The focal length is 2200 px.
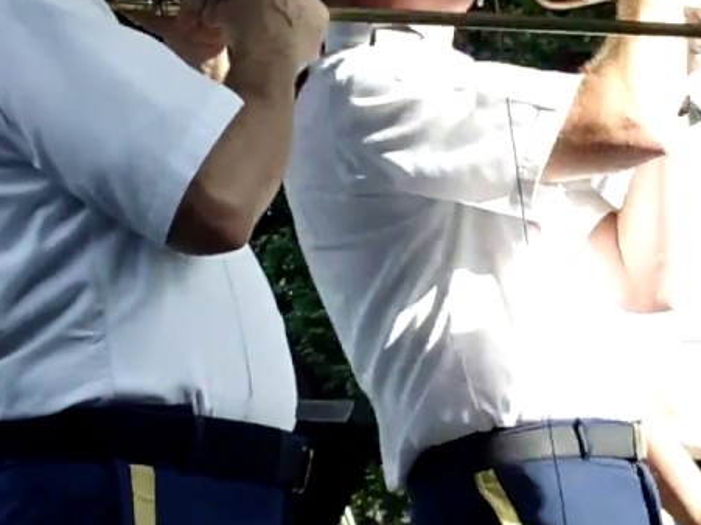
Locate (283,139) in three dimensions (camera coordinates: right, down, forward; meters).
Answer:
(-0.07, -0.13, 2.39)

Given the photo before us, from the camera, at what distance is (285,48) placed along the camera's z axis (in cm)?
249

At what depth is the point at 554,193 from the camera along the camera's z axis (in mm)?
3153

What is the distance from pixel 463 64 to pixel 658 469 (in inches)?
33.5

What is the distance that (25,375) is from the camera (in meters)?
2.38

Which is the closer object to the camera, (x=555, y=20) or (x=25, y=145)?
(x=25, y=145)

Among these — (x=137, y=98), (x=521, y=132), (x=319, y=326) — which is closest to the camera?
(x=137, y=98)

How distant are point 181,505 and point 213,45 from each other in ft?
2.69

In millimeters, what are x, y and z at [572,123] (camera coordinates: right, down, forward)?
(306, -192, 3024)

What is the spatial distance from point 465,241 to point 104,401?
2.85 ft

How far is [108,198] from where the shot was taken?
2314 millimetres

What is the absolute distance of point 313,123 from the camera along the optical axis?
3.18m

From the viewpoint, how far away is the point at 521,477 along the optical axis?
2.95 m

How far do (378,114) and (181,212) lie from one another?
2.68 feet

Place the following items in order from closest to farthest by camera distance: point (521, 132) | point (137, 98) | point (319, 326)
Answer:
point (137, 98) → point (521, 132) → point (319, 326)

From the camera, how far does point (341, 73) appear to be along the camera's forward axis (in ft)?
10.2

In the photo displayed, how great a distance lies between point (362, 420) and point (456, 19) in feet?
7.53

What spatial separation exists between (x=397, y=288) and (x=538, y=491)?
1.19ft

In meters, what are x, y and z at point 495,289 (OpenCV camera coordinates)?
(0.20, 0.04, 3.05)

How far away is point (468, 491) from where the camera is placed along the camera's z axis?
2991 millimetres

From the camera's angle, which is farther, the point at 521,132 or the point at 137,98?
the point at 521,132

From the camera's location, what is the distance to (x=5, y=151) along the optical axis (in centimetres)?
241

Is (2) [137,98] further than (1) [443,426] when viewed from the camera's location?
No
